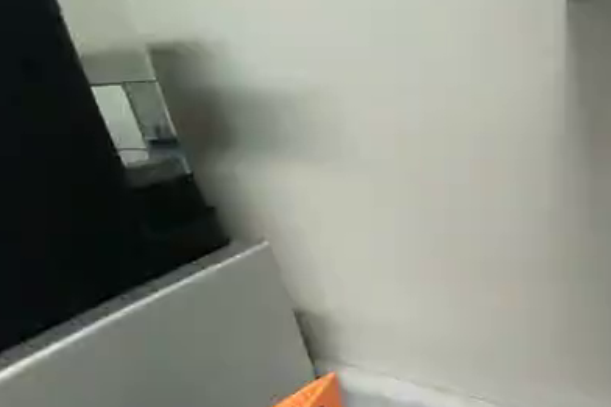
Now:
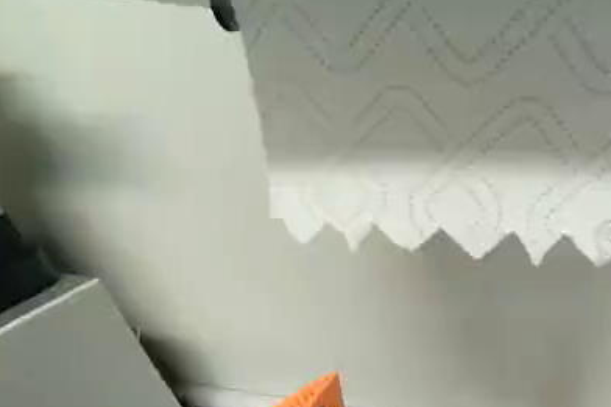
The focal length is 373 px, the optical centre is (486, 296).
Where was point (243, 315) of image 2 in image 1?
[382, 293]
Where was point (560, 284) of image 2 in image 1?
out of view
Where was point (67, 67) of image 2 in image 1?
[262, 39]
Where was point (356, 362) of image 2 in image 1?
[487, 348]
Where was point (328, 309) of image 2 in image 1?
[471, 291]
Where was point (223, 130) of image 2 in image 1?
[407, 103]
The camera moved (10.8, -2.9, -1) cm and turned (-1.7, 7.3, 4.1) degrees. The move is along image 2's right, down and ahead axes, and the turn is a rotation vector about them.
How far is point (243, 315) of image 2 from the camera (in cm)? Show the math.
In image 1: (382, 293)
Lens distortion: small
Corrected for the turn = (382, 293) rotated by (1.7, -7.3, -4.1) degrees = (328, 291)
Parallax in x = 328 - 243 = 85 px
Pixels from centre = 328 - 486 = -158 px
Depth = (focal length × move right - pixels from centre × move ahead) / parallax = (373 × 10.8 - (-158) × (-1)) / 85 = (4028.4 - 158) / 85 = 3870.4 / 85 = 45.5 cm
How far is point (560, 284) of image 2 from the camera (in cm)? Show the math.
In image 1: out of view, so can't triangulate
Depth by eye ≈ 34.9 cm
